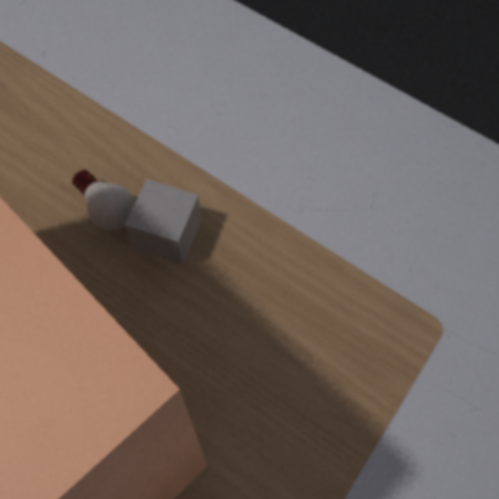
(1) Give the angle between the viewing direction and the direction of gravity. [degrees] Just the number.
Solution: 25
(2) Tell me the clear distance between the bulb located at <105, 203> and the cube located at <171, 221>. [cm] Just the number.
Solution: 0.4
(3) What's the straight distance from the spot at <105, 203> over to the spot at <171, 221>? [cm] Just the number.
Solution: 3.9
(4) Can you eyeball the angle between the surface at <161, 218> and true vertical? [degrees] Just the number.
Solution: 90
